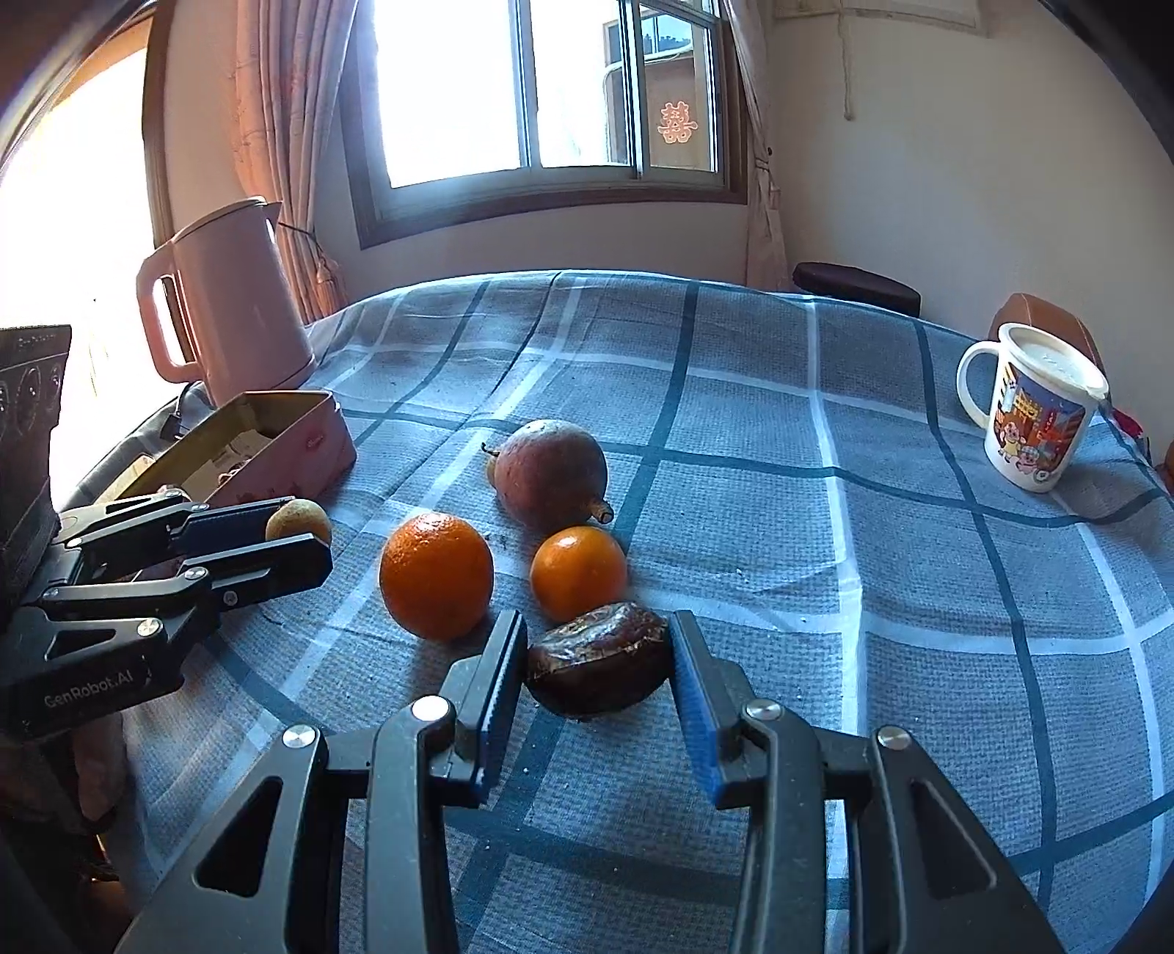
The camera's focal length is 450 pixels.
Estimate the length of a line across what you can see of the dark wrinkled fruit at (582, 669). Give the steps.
Actual size ≈ 3.6 cm
Endpoints: (531, 691), (668, 634)
Apparent size = √((668 - 531)² + (691 - 634)²) = 148 px
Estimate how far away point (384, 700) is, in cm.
14.4
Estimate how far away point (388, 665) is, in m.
0.16
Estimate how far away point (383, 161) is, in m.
0.85
